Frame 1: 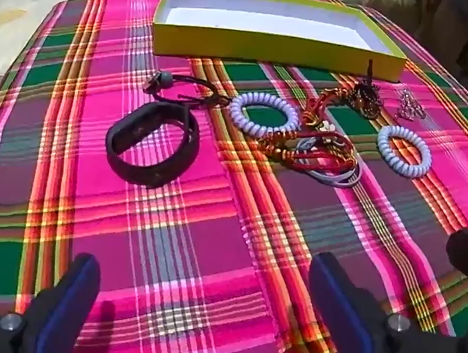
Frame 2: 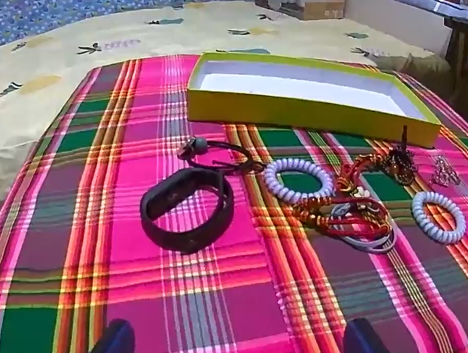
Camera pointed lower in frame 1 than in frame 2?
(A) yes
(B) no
A
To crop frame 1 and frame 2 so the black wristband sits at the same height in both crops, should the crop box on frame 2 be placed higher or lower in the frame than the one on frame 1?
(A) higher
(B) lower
B
